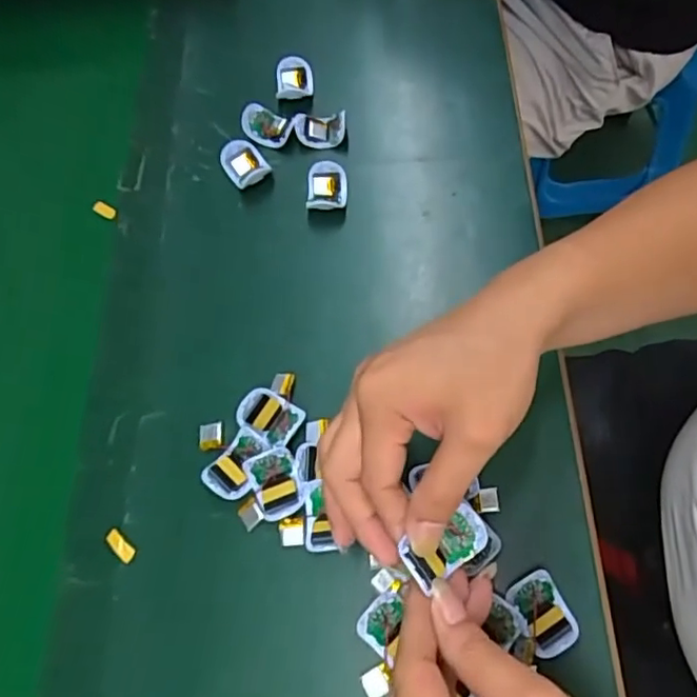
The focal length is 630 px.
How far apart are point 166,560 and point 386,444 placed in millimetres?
198

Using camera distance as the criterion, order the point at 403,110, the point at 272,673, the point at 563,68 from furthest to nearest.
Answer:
1. the point at 563,68
2. the point at 403,110
3. the point at 272,673

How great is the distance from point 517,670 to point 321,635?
0.162 m

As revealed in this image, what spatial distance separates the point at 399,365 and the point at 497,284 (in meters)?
0.072

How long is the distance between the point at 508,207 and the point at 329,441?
251mm

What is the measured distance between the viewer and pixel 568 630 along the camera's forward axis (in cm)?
36.9

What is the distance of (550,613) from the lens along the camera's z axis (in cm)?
37.7

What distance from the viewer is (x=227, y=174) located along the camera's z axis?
525 millimetres

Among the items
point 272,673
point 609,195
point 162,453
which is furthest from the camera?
point 609,195

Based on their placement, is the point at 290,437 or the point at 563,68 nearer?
the point at 290,437

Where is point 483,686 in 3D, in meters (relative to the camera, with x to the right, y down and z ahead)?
(0.059, 0.139, 0.273)

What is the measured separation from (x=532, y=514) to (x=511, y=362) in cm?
15.1

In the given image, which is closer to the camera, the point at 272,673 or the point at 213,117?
the point at 272,673

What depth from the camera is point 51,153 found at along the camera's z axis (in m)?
0.579

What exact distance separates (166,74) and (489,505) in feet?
1.534

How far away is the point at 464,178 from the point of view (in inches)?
19.36

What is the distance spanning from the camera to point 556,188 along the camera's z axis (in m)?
1.092

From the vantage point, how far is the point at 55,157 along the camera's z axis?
58.1cm

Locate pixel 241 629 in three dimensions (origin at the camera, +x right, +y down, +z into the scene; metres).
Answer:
(-0.059, 0.165, 0.416)

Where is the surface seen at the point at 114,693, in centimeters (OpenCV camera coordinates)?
(-12.8, 19.4, 41.4)

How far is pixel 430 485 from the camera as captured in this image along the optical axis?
0.302 meters

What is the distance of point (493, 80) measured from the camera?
538 mm

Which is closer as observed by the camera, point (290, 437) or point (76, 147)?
point (290, 437)
